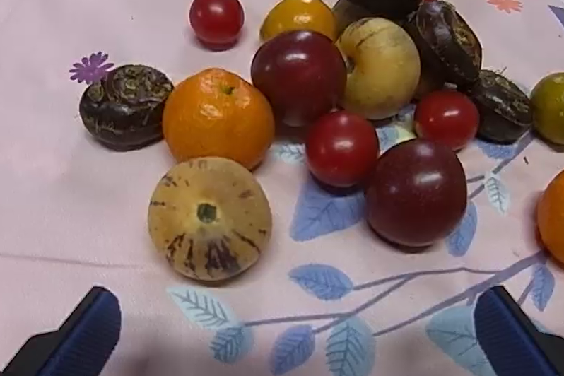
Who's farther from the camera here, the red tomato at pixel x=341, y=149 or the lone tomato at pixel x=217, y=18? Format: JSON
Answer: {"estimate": "lone tomato"}
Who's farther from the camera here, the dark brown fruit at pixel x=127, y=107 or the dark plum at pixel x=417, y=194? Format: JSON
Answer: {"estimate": "dark brown fruit"}
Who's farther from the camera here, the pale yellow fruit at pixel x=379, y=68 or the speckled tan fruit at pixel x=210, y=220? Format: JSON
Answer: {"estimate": "pale yellow fruit"}
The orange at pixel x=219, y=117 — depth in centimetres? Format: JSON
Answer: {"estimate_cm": 15.7}
